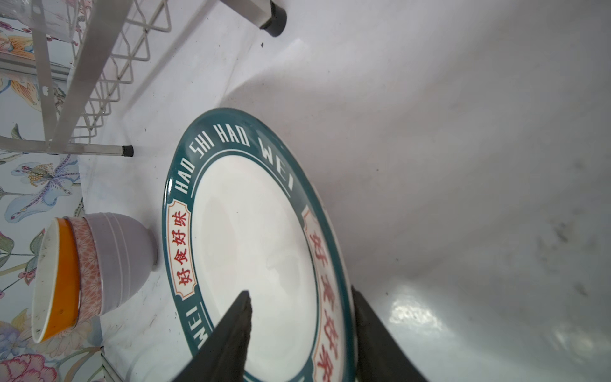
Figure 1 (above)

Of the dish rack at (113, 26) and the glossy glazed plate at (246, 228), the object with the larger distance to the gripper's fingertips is the dish rack.
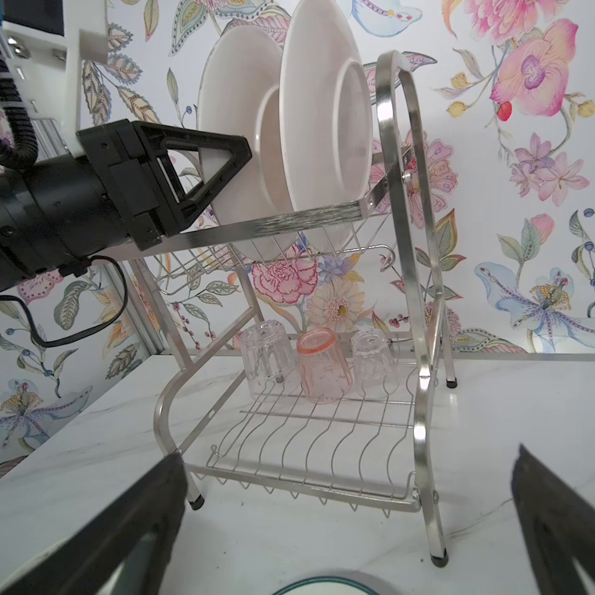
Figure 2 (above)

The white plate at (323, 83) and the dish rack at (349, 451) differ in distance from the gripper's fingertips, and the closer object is the white plate.
